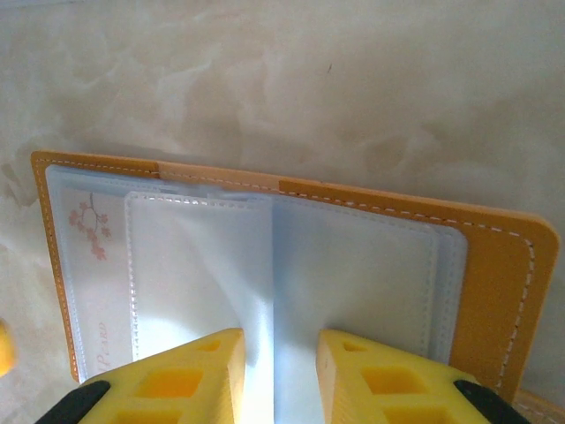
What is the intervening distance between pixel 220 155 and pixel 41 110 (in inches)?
3.48

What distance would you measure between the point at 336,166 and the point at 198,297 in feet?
0.182

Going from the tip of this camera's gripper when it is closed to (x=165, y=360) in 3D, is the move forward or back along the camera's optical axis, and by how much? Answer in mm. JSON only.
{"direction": "back", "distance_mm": 21}

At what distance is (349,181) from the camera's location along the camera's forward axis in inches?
3.27

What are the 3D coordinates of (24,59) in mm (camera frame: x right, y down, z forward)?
(-100, -60, 133)

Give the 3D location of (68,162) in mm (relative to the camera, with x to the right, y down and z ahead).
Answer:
(-76, -19, 122)

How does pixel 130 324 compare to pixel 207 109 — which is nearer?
pixel 207 109

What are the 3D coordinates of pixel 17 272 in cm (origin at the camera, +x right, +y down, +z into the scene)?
(-13.7, 2.9, 17.8)

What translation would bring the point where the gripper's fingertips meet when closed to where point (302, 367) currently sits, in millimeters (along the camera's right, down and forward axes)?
(5, 7, 2)

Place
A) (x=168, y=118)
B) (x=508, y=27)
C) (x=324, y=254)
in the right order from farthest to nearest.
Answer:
(x=168, y=118)
(x=324, y=254)
(x=508, y=27)

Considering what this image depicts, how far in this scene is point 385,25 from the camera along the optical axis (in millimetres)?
72

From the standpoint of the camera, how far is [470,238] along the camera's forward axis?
70mm

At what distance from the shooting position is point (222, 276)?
0.316 ft

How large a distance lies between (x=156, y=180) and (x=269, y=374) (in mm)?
67

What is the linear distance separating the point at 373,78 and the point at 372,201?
0.027m

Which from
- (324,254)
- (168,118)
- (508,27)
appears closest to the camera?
(508,27)

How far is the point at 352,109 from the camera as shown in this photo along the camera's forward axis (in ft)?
0.258

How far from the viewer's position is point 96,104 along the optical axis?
0.119m

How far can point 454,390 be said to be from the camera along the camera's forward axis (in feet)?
0.200

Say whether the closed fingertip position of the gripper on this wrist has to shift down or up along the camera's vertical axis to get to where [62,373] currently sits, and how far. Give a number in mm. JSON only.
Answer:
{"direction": "down", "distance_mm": 47}

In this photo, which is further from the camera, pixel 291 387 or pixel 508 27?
pixel 291 387

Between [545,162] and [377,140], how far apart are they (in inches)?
1.25

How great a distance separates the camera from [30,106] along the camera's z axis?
0.138 m

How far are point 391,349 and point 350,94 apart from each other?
0.058 meters

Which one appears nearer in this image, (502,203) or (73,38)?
(502,203)

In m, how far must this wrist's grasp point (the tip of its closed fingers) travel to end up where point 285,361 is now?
0.007

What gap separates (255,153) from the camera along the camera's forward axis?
93 millimetres
